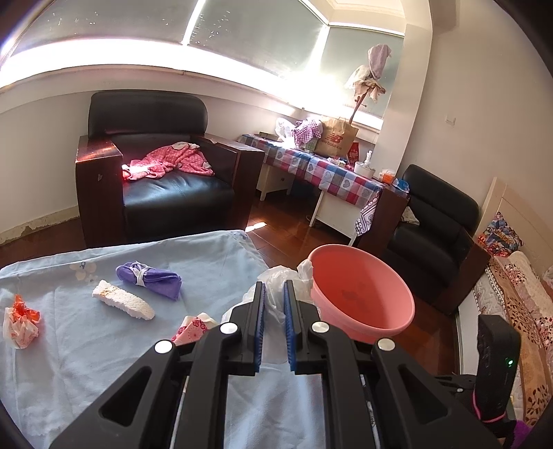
1. Give me the depth of the white plastic bag located at column 277, row 280. (in m)
0.14
2. Judging from the image, how far is the white plastic bag located at column 277, row 280 from the spot at column 357, row 168? (in m)
1.59
3. Is it the case that the spot at column 302, row 61 is closer to the camera than the spot at column 298, row 116?
Yes.
4. How far apart are the spot at column 302, row 61 and the spot at column 271, row 251 in real space, point to point? (in m)
2.04
5. How far back from the lens is the spot at column 332, row 319? (in m)
0.27
